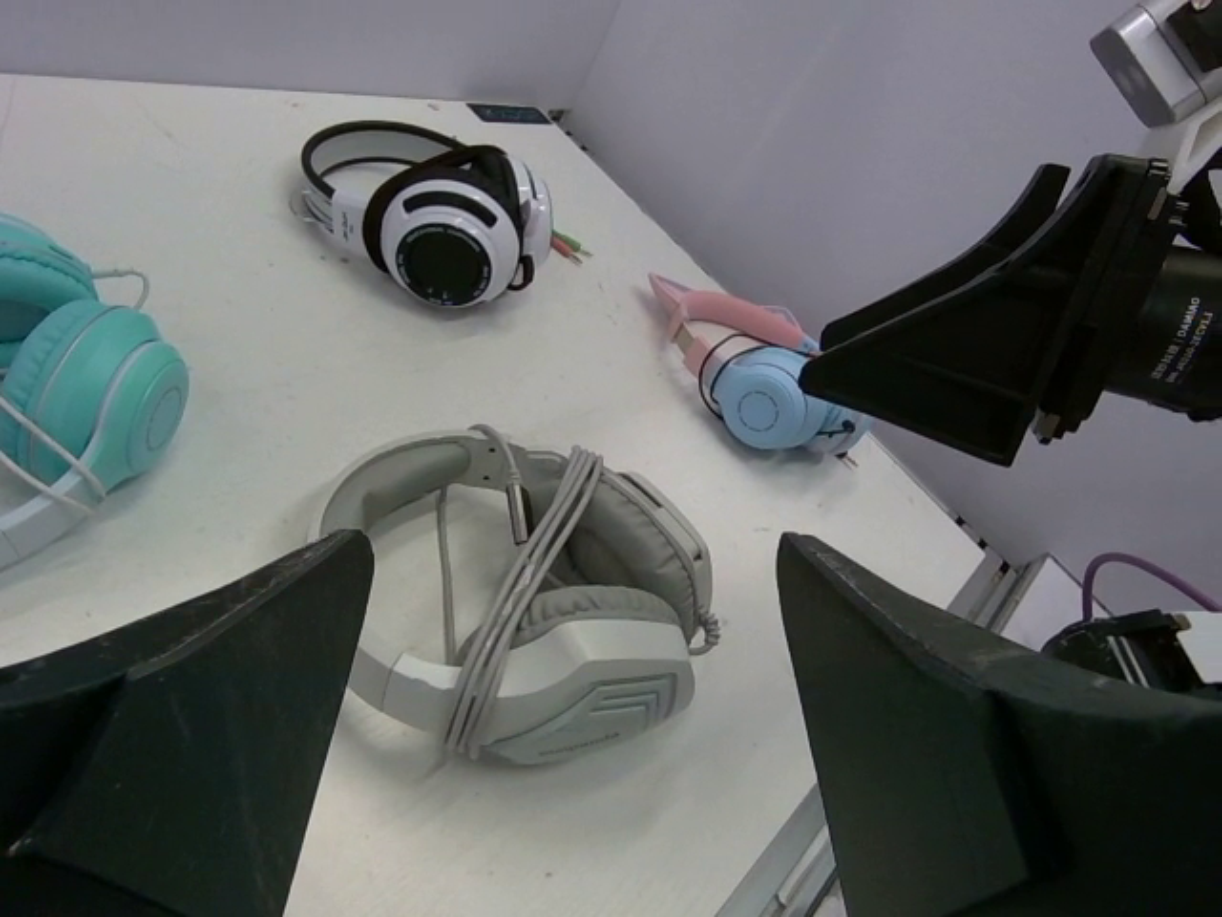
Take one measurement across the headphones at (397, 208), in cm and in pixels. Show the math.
Physical size ≈ 17.9 cm
Edges: (307, 185), (549, 247)
Size in pixels = √((549 - 307)² + (247 - 185)²) = 250 px
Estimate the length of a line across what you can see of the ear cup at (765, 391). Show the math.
Physical size ≈ 8.2 cm
Edges: (749, 353), (789, 448)
Size in pixels = √((789 - 749)² + (448 - 353)²) = 103 px
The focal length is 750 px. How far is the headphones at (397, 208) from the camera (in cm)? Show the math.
Distance = focal length · physical size / size in pixels = 750 · 17.9 / 250 = 53.7 cm
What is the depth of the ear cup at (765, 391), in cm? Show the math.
Distance = focal length · physical size / size in pixels = 750 · 8.2 / 103 = 59.7 cm
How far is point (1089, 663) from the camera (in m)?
0.441
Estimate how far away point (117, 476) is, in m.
0.339
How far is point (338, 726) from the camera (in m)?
0.348
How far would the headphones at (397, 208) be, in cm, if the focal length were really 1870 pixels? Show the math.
Distance = focal length · physical size / size in pixels = 1870 · 17.9 / 250 = 133.9 cm
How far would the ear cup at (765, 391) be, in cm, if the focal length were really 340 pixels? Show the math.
Distance = focal length · physical size / size in pixels = 340 · 8.2 / 103 = 27.1 cm
